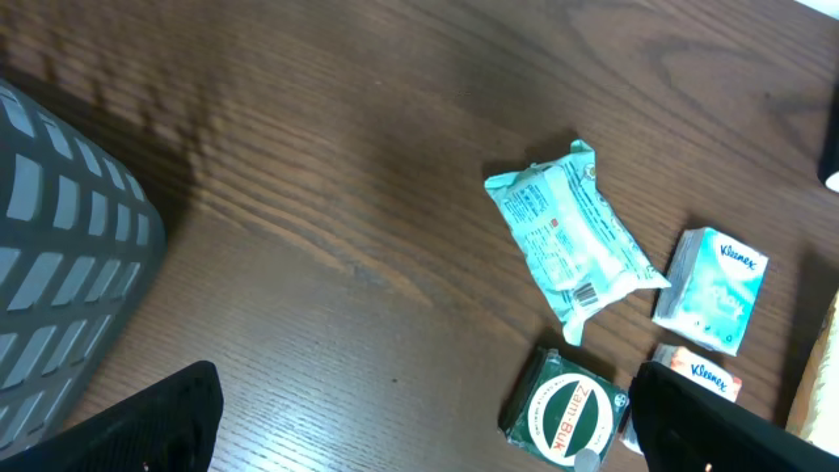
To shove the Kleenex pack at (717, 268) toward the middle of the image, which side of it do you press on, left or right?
Right.
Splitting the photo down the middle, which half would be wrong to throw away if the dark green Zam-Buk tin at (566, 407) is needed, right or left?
Right.
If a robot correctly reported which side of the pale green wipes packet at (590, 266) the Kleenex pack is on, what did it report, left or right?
Right.
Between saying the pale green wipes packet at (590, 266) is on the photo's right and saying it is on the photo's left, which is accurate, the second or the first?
The first.
